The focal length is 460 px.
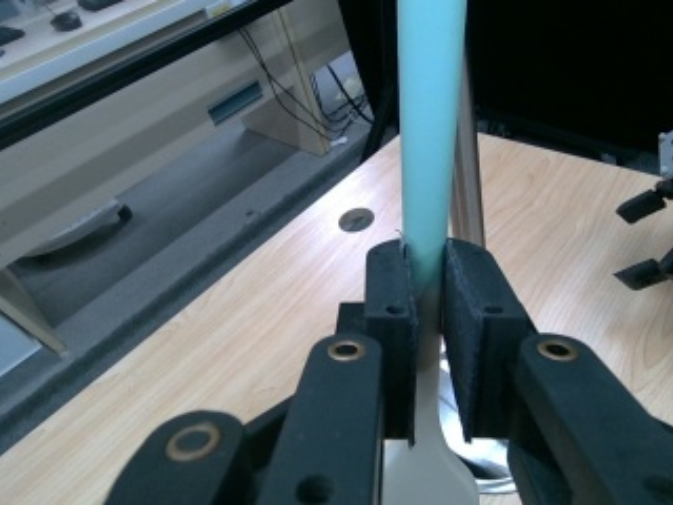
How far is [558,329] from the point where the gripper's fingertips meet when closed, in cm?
37.6

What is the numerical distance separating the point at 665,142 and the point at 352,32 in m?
1.367

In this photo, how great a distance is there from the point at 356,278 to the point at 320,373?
0.481m

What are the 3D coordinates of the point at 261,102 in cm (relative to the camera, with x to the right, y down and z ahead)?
(-26.2, -53.7, 165.9)

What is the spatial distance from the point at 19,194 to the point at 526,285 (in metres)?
1.327

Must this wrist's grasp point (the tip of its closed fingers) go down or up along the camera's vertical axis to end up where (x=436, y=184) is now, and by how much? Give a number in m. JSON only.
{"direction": "up", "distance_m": 0.021}

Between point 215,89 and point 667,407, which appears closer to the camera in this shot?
point 667,407

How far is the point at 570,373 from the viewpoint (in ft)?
0.200

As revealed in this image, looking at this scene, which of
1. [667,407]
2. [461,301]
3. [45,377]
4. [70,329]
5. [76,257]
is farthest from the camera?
[76,257]

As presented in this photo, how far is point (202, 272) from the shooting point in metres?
1.592

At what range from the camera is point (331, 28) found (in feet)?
5.599

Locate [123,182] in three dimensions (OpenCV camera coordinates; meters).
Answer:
(-0.643, -0.214, 1.446)

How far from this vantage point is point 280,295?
0.561 meters

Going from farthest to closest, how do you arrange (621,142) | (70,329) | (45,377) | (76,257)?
(76,257), (70,329), (45,377), (621,142)

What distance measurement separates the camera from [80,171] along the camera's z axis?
135.5cm

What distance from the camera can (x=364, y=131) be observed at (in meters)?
1.971

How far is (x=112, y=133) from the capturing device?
136.9 cm

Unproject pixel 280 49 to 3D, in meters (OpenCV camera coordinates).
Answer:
(-0.191, -0.710, 1.616)

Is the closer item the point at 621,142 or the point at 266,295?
the point at 266,295

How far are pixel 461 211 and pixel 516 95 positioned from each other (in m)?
1.010

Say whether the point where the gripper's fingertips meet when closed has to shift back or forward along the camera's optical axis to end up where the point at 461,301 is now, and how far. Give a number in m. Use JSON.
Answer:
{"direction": "back", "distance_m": 0.028}

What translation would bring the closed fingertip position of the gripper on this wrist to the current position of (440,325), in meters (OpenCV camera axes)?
(0.006, 0.011, 0.000)

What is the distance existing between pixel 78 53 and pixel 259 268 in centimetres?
96.8

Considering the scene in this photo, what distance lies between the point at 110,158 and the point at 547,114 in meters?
1.218

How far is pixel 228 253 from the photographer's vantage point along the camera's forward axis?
64.14 inches

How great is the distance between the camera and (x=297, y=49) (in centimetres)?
164.0

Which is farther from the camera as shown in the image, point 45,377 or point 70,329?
point 70,329
